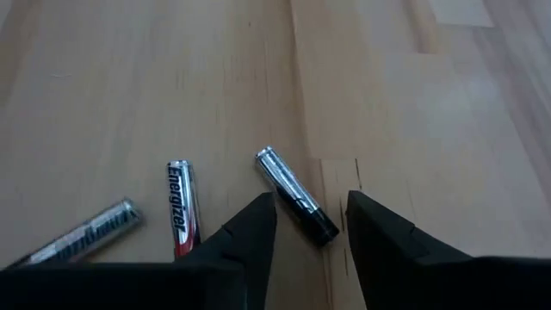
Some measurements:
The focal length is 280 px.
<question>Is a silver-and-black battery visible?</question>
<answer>Yes.</answer>
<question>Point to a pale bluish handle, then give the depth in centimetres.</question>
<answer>I can't spot any pale bluish handle.</answer>
